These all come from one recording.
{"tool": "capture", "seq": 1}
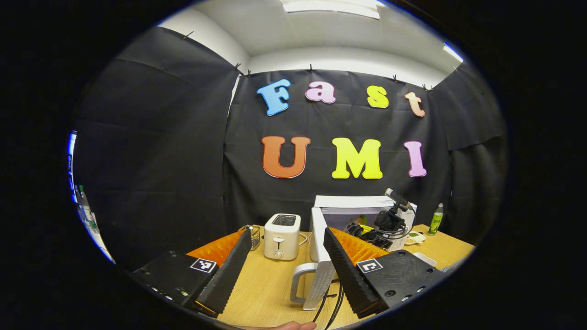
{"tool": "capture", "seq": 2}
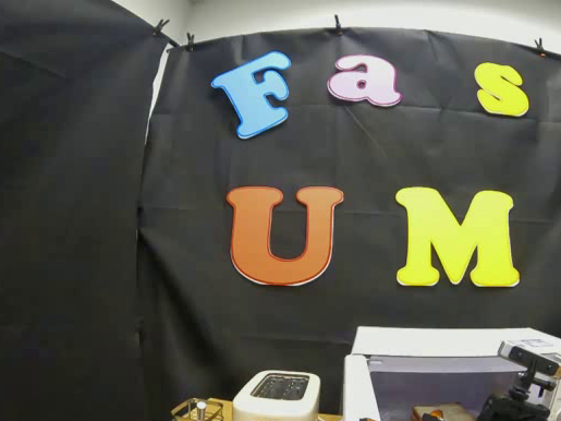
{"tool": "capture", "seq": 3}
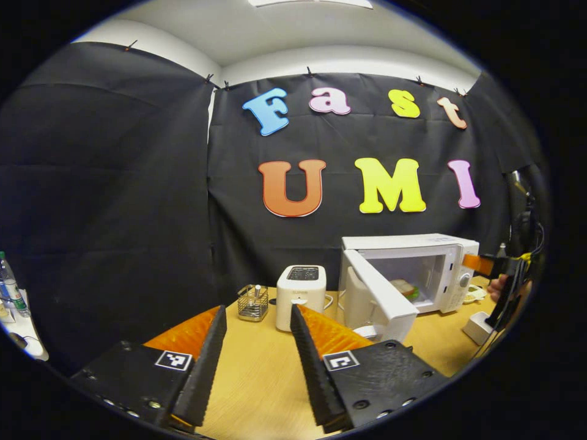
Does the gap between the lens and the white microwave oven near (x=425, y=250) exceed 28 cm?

Yes

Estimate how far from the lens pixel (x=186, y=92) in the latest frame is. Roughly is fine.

Approximately 70 cm.

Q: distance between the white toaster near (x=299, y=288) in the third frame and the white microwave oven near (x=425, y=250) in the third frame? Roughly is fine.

approx 33 cm

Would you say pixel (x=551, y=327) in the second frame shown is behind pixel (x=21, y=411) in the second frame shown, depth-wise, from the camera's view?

Yes

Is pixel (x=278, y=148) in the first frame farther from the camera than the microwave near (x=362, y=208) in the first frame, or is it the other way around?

I'd go with pixel (x=278, y=148) in the first frame.

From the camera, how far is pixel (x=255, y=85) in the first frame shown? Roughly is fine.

It's about 100 cm away.

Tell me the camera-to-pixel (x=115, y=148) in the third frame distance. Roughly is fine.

44 cm from the camera.

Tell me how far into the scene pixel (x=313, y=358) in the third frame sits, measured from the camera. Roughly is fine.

7 cm or so.

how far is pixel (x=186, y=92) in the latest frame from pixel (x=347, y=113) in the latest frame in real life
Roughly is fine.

Estimated: 85 cm.

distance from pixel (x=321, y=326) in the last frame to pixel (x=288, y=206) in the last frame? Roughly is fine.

Approximately 79 cm.

